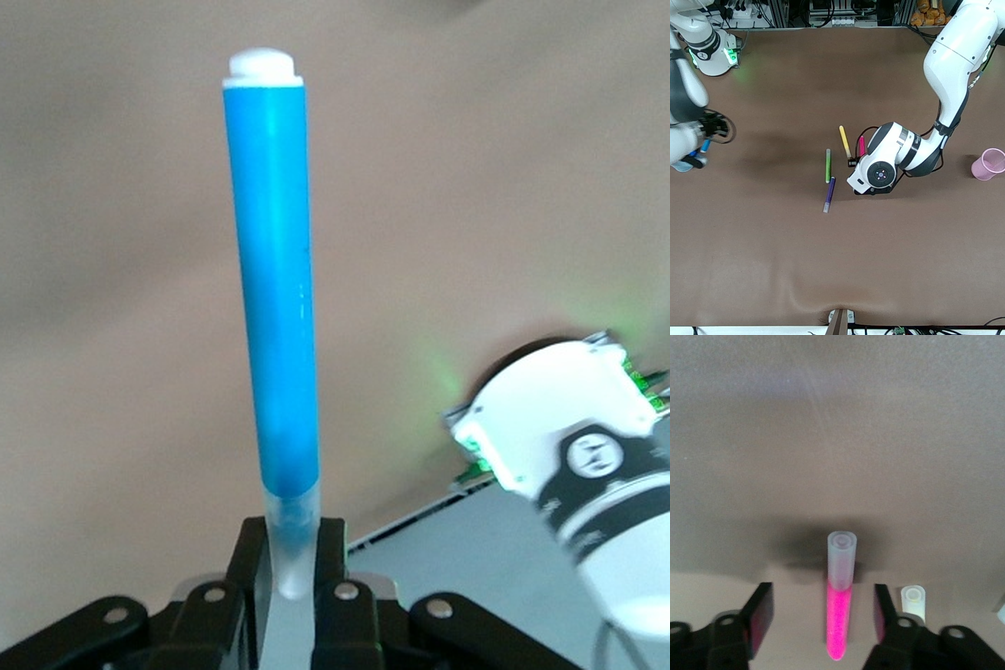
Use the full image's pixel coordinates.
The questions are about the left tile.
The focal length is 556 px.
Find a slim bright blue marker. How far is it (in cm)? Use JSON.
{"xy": [276, 301], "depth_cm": 11.0}
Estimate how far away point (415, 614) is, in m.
0.108
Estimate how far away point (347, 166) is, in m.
0.333
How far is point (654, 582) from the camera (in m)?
0.399
